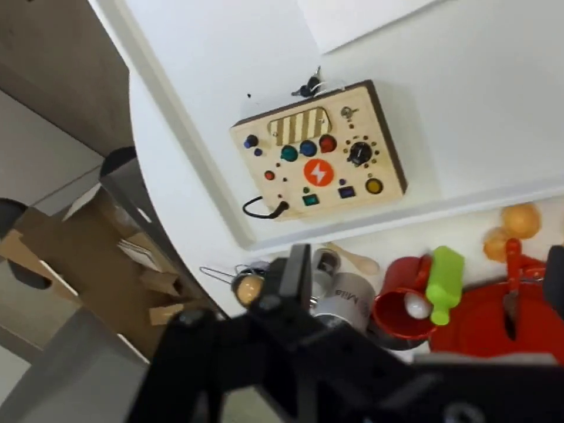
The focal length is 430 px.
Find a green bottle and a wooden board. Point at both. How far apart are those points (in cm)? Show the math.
Green bottle: at (445, 278), depth ~ 54.2 cm
Wooden board: at (318, 171), depth ~ 55.3 cm
Difference in the image plane ~ 21.0 cm
Depth difference = 55.3 - 54.2 = 1.1 cm
Straight-line distance = sqrt(difference in the image plane**2 + depth difference**2) = sqrt(21.0**2 + 1.1**2) = 21.0 cm
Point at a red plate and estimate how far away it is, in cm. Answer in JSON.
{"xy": [474, 335], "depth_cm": 55.8}
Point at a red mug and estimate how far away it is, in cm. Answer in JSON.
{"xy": [396, 278], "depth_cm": 58.4}
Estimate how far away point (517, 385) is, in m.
0.09
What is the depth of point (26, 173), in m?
1.45
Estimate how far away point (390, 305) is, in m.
0.60
